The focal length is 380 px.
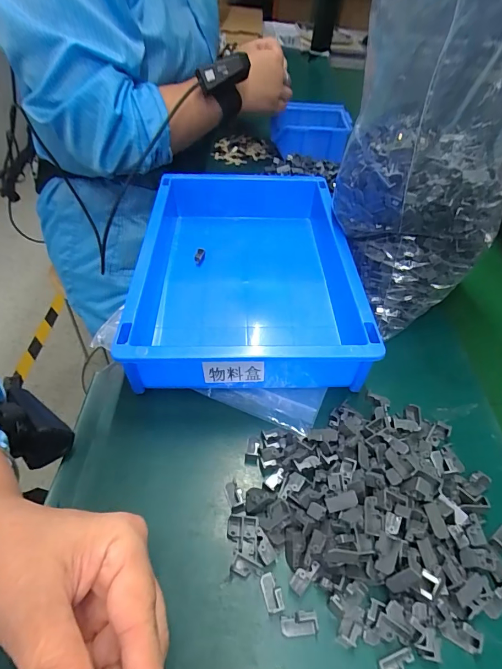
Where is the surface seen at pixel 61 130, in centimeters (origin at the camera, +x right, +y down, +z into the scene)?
(-24.1, -26.0, 48.9)

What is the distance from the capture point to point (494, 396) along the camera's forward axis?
13.89 inches

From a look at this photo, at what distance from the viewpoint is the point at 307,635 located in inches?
8.99

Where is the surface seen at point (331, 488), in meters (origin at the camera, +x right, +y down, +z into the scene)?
(0.056, 0.107, 0.267)

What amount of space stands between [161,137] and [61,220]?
0.989ft

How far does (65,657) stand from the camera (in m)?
0.139

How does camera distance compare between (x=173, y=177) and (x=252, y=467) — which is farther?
(x=173, y=177)

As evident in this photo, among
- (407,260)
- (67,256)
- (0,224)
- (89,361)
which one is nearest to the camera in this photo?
(407,260)

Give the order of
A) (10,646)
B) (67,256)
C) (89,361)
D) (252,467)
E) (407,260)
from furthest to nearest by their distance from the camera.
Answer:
(89,361), (67,256), (407,260), (252,467), (10,646)

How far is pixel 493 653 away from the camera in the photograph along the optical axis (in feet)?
0.740

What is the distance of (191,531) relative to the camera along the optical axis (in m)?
0.268

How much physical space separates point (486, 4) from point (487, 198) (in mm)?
150

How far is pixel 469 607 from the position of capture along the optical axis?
0.762 ft

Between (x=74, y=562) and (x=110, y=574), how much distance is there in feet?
0.051

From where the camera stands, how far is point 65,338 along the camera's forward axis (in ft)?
4.445

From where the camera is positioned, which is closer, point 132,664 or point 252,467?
point 132,664

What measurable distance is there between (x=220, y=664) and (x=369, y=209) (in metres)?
0.355

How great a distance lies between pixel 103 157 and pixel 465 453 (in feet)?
1.726

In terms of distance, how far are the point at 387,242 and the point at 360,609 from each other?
30.0 cm

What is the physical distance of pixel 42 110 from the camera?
1.540ft

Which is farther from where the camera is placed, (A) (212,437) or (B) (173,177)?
(B) (173,177)

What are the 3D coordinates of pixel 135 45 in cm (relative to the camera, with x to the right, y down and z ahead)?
(-14.5, -36.3, 48.2)

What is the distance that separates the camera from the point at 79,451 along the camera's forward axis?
1.006ft
